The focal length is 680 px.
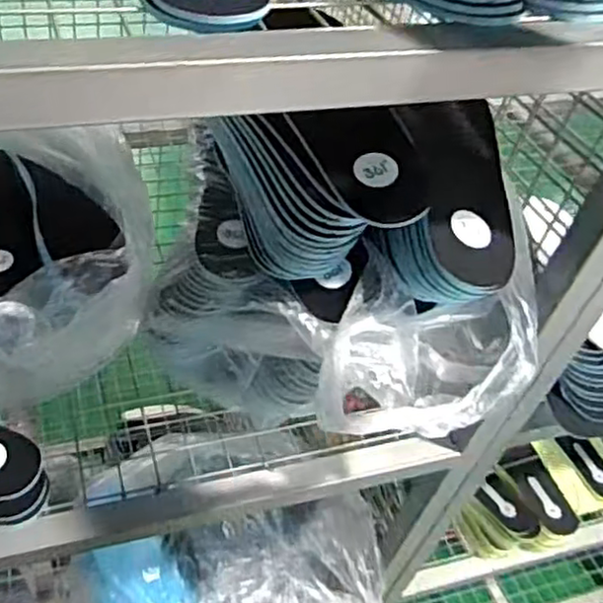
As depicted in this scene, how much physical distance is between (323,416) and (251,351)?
10.3 centimetres

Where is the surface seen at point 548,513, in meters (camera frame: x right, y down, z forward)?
(0.316, 0.275, 0.958)

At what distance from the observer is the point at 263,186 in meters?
0.46

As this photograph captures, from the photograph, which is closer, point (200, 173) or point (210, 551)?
point (200, 173)

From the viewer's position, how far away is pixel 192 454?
79.1 cm

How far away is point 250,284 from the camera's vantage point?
0.48 m

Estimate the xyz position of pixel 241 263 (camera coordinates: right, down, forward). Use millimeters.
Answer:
(-43, -27, 482)

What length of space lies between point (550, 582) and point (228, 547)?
0.86 m

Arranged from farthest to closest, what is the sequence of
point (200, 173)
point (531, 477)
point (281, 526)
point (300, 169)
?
point (531, 477), point (281, 526), point (200, 173), point (300, 169)

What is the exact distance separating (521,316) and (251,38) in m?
0.27

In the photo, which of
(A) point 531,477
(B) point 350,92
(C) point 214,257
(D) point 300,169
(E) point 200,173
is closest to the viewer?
(B) point 350,92

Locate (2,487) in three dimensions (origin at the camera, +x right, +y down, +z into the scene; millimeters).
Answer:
(-221, 138, 487)

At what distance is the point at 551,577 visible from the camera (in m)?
1.40

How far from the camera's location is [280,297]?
0.47m

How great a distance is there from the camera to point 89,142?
0.49 metres

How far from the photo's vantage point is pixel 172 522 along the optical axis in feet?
1.70

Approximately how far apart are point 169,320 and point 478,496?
0.58m

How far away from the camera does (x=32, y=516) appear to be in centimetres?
48.8

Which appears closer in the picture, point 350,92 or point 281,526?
point 350,92

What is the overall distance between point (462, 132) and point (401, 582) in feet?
1.76

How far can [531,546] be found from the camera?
964mm

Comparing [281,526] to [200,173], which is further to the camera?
[281,526]

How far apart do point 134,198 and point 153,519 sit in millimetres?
246
